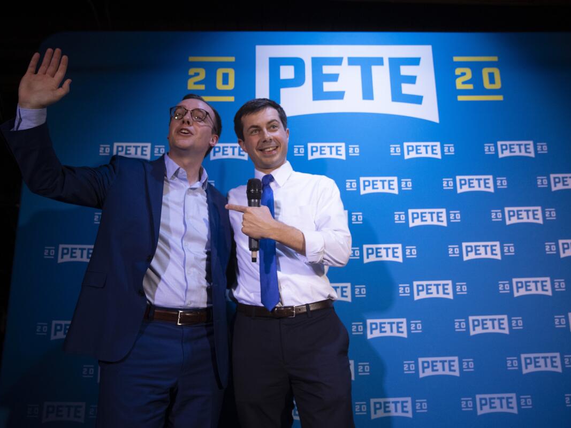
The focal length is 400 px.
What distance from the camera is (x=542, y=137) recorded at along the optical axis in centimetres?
282

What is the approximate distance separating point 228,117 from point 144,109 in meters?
0.58

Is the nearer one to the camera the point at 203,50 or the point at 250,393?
the point at 250,393

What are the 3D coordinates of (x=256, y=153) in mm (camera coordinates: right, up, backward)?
(-149, 313, -2041)

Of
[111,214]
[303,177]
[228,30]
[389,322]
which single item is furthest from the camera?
[228,30]

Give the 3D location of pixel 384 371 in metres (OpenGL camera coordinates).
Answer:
(0.61, -0.96, -2.45)

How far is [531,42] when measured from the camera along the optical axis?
9.76ft

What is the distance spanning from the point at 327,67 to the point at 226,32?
77 centimetres

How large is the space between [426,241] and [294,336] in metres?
1.27

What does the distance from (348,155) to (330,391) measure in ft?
5.02

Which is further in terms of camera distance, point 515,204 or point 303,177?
point 515,204

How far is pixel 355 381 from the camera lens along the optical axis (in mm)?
2435

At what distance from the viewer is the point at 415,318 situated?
8.26ft

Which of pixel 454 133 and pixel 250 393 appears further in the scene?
pixel 454 133

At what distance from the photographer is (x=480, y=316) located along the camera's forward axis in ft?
8.34

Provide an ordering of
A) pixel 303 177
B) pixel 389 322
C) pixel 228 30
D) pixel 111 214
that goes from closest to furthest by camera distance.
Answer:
pixel 111 214
pixel 303 177
pixel 389 322
pixel 228 30

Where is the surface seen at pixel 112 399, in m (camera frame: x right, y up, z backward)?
(-0.69, -0.74, -1.56)

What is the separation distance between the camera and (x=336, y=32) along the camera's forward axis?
290cm

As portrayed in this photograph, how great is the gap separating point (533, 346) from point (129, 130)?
2.96m

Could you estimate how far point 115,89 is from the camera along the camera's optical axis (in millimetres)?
2749

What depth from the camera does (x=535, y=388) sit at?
2484 mm

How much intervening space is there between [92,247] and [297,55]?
1921 mm

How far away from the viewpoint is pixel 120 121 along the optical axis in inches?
106
